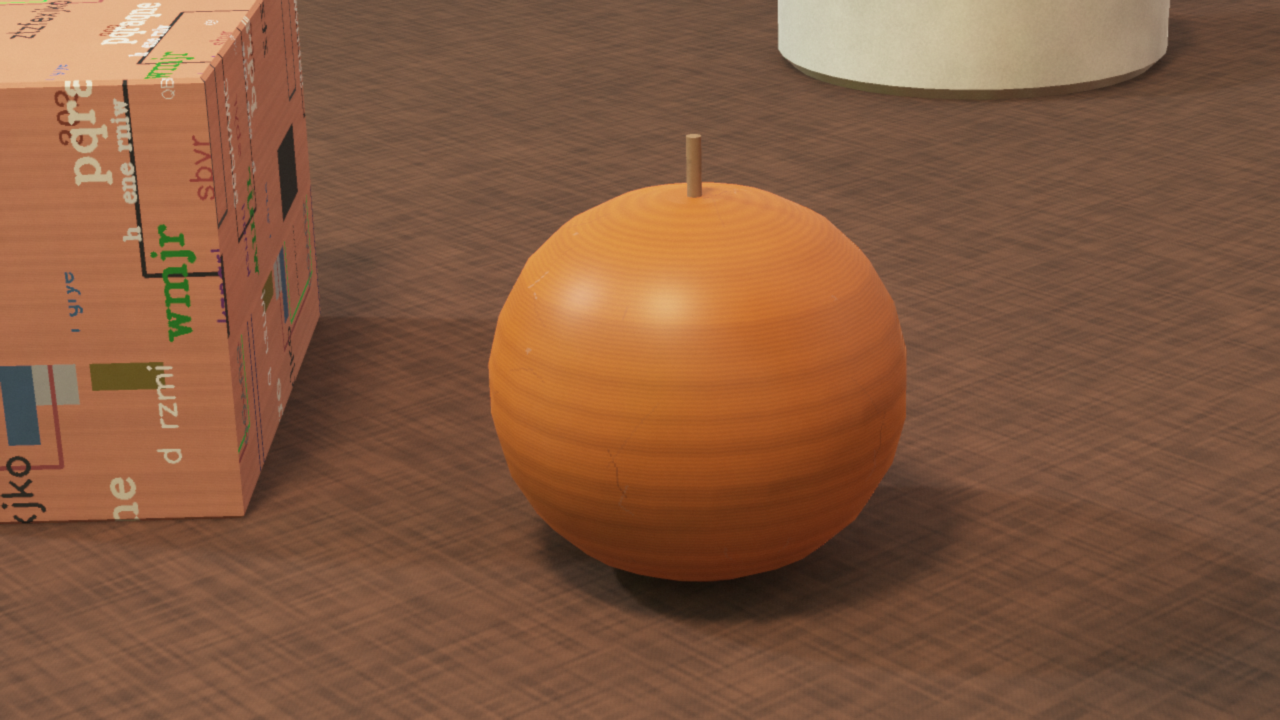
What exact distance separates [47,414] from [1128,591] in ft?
0.63

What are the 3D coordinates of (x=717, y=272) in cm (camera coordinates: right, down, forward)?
(1.2, -1.4, 37.2)

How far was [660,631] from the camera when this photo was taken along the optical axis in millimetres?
387

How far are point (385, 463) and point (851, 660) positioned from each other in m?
0.12

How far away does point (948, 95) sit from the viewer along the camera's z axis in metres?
0.71

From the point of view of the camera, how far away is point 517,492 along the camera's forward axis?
442mm

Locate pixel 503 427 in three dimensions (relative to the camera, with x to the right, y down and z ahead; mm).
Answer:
(-23, 11, 391)

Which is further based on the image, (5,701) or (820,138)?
(820,138)

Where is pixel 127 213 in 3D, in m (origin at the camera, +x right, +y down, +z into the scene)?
(-0.089, -0.026, 0.413)

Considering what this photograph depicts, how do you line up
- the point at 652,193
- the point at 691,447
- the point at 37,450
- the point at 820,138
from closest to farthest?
the point at 691,447
the point at 652,193
the point at 37,450
the point at 820,138

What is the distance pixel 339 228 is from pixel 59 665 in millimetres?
238

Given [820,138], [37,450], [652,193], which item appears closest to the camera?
[652,193]

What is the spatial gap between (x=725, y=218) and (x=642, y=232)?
1.4 centimetres

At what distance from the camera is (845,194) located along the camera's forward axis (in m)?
0.62

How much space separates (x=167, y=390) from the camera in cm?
42.5

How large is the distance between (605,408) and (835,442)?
0.122 feet

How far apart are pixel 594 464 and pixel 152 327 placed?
0.310 ft

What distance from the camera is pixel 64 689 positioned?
37.3 cm

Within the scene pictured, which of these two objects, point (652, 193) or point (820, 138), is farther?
point (820, 138)

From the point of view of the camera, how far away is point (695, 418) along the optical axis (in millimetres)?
368

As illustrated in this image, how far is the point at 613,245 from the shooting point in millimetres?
380

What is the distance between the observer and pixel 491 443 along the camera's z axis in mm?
465

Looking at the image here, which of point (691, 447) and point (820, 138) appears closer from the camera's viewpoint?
point (691, 447)
